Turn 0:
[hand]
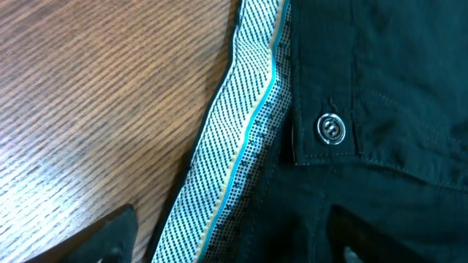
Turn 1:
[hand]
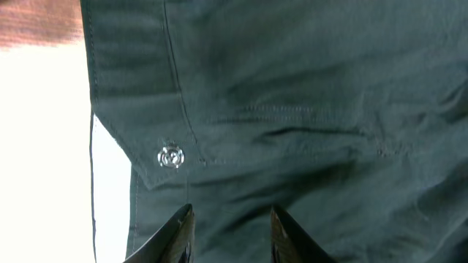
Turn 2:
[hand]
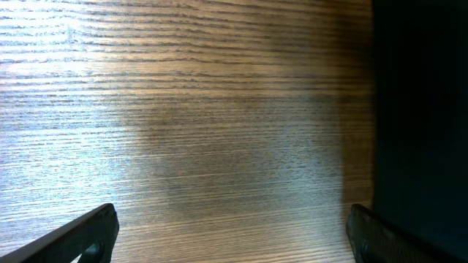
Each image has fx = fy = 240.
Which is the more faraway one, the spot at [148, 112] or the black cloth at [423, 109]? The black cloth at [423, 109], I'd say.
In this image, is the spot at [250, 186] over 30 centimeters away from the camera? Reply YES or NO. NO.
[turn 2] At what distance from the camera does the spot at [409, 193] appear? The spot at [409, 193] sits about 15.5 centimeters away.
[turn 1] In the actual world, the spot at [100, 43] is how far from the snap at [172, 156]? Roughly 8.0 centimeters.
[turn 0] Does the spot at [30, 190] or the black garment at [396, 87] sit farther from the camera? I think the black garment at [396, 87].
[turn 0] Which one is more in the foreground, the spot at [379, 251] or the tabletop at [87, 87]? I'd say the spot at [379, 251].
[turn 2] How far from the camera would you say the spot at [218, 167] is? I'd estimate 13.2 centimeters.
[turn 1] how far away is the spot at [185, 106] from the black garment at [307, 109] 9.2 centimeters or so.
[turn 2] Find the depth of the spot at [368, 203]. Roughly 17.3 centimeters.
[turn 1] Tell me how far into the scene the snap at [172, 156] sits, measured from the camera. Estimated at 16.1 centimeters.
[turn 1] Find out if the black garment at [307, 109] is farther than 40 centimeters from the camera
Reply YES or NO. NO.
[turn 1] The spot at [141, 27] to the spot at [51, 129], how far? Approximately 7.9 centimeters.
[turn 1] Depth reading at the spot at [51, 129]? I'd estimate 13.5 centimeters.
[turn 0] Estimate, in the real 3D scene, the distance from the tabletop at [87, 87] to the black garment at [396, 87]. Around 15.0 centimeters, point to point.
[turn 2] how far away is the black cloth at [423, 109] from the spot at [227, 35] About 12.5 centimeters.
